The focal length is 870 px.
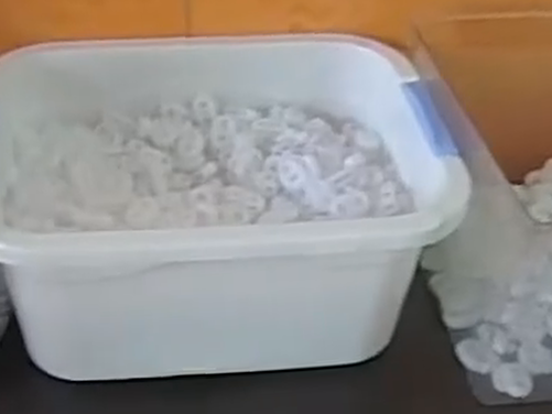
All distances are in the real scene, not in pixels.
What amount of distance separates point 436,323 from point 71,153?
0.240 m

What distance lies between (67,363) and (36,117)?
6.25 inches

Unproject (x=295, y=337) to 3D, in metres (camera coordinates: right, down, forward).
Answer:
(0.010, 0.070, 0.460)

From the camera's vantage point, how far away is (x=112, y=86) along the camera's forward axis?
54.6cm

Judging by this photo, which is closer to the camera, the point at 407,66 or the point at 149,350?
the point at 149,350

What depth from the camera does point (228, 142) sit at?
0.530 metres

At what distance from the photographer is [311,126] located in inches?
21.32

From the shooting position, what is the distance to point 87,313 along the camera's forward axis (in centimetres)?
43.3

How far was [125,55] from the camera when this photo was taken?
1.785 feet

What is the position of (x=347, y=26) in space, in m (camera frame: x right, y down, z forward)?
(0.044, -0.111, 0.554)

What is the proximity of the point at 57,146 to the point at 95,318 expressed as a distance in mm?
129

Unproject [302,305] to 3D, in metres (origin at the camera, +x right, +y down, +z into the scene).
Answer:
(0.013, 0.051, 0.444)

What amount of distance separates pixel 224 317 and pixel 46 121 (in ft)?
0.596

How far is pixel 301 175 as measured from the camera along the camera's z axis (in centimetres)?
49.4

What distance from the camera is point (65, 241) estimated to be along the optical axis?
15.59 inches

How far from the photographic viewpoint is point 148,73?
21.69 inches

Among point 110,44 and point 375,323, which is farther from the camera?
point 110,44

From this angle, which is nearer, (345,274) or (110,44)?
(345,274)

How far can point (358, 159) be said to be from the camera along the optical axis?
510 millimetres

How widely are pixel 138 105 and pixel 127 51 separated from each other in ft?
0.111

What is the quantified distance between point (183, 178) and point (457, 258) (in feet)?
0.574
